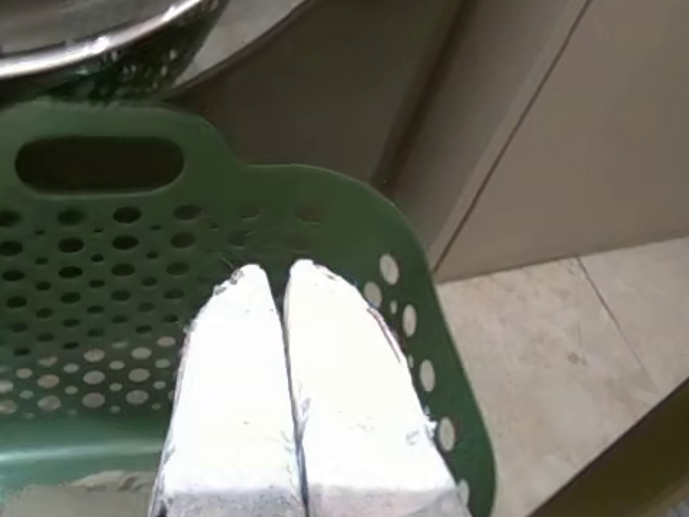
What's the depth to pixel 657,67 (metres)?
about 0.755 metres
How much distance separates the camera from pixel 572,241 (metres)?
about 0.940 metres
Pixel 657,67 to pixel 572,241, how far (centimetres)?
about 22.4 centimetres
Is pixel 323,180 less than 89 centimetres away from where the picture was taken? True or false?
true
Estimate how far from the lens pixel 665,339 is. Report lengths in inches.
about 37.8 inches
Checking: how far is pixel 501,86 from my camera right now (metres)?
about 0.727 metres
